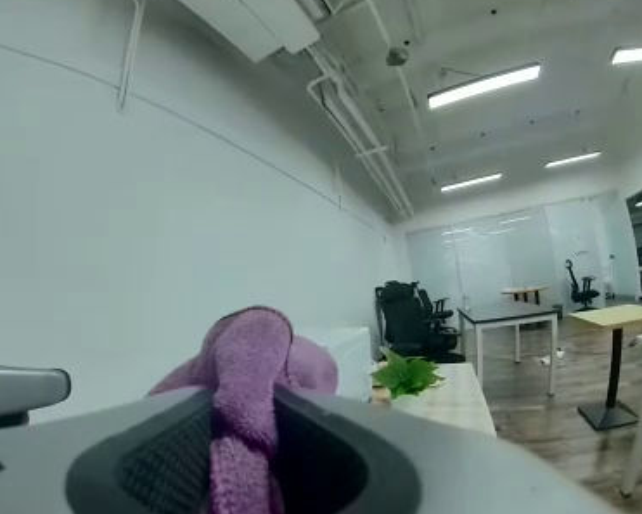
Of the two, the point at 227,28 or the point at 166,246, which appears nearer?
the point at 166,246

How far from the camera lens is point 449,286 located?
5206 mm

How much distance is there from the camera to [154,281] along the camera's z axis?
89.0 centimetres

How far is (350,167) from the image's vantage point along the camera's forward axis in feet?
11.924

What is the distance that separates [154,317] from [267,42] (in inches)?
70.64

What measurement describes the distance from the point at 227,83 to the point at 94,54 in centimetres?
94.7

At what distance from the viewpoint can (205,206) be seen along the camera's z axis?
3.930 ft

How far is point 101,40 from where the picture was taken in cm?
70.4

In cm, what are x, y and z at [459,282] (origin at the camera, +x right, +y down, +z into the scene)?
(272.6, 48.8, 510.7)

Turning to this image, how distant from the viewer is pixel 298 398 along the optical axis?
0.090 meters

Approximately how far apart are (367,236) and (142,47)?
133.41 inches

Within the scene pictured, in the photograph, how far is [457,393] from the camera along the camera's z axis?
2.757ft

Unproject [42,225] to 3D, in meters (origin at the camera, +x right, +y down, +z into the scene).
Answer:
(-0.856, -0.108, 0.520)

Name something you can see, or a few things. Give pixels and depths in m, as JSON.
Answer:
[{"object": "cloth", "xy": [239, 480], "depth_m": 0.070}]

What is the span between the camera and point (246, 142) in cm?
160.1

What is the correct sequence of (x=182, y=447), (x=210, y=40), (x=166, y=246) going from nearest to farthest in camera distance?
1. (x=182, y=447)
2. (x=166, y=246)
3. (x=210, y=40)

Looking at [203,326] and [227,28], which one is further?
[227,28]

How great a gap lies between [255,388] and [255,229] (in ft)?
4.999
